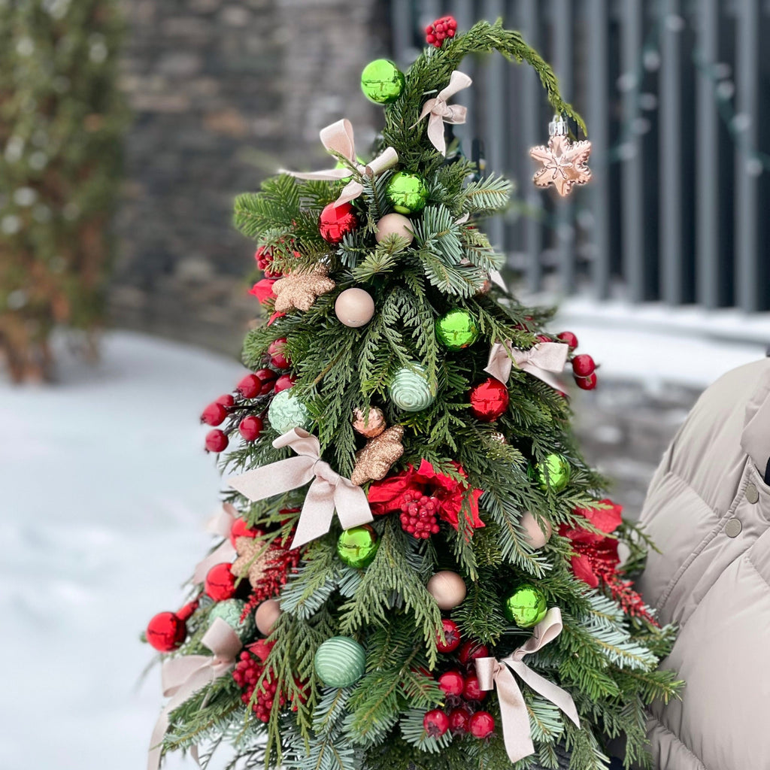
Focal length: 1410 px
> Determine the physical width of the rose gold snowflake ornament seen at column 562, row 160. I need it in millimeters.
44 millimeters.
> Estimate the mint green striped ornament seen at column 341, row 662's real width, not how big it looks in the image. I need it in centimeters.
4 centimeters.
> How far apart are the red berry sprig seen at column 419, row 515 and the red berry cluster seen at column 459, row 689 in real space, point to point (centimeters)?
14 centimeters.
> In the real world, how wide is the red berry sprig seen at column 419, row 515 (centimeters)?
3 centimeters.
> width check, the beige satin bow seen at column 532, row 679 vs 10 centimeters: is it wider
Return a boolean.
False
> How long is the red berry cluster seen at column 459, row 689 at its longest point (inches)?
3 inches.
